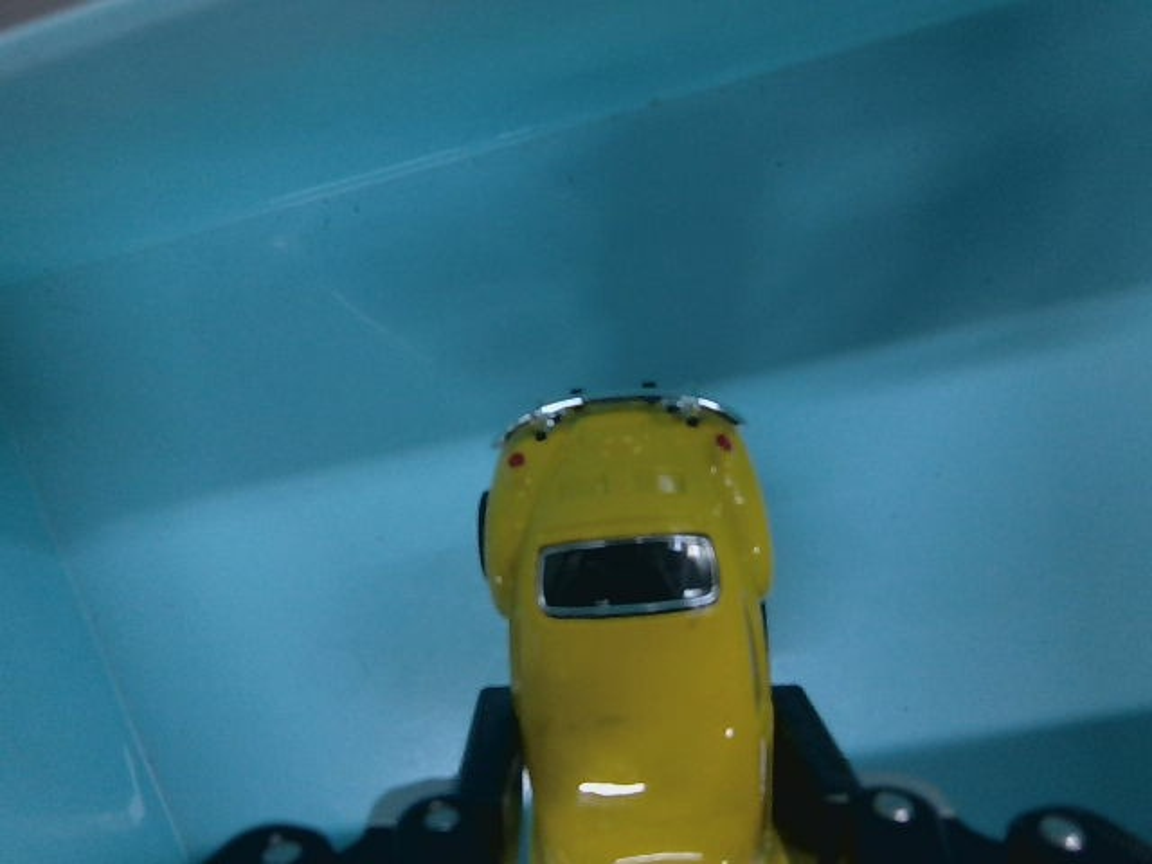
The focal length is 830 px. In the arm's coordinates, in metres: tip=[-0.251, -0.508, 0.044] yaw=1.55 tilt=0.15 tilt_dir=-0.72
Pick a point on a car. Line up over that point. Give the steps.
Car: at (629, 630)
Spot straight below the gripper: (646, 646)
Gap right in the image ~ -0.002 m
Gap up in the image ~ 0.035 m
Image right, in the arm's axes = (cos(yaw), sin(yaw)) = (cos(1.55), sin(1.55)) = (0.021, 1.000)
Image up, in the arm's axes = (-sin(yaw), cos(yaw)) = (-1.000, 0.021)
Move = gap right * image right + gap up * image up = -0.002 * (0.021, 1.000) + 0.035 * (-1.000, 0.021) = (-0.035, -0.001) m
Goal = tip + move = (-0.251, -0.508) + (-0.035, -0.001) = (-0.286, -0.509) m
Distance to move = sqrt((-0.035)**2 + (-0.001)**2) = 0.035 m
Lined up before the move (within 0.02 m)? 0.035 >= 0.02, so no
